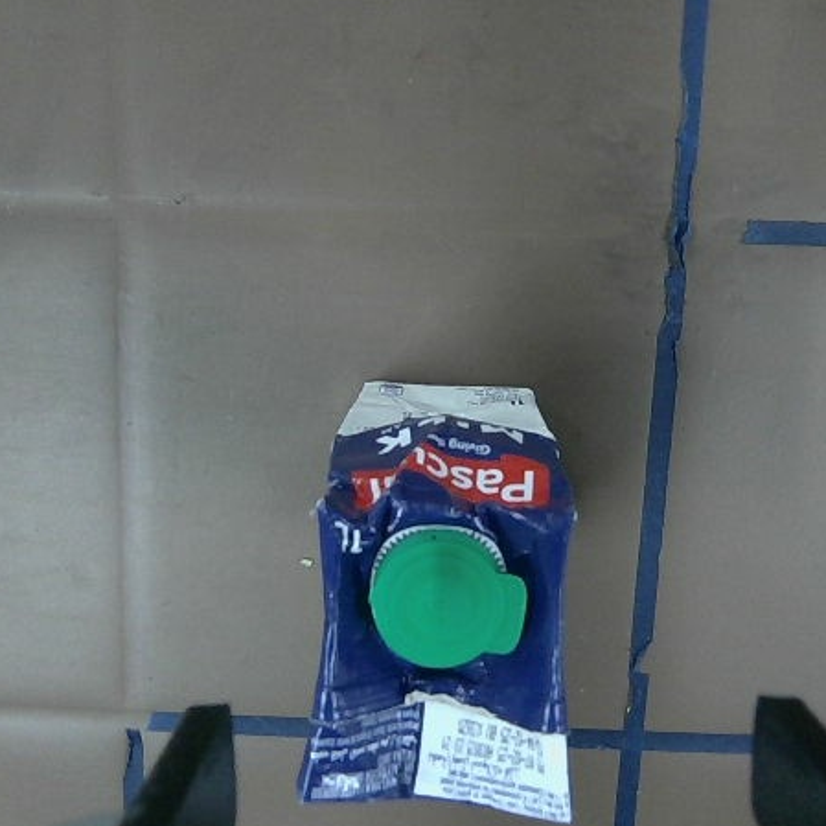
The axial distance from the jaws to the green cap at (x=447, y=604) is 3 cm.
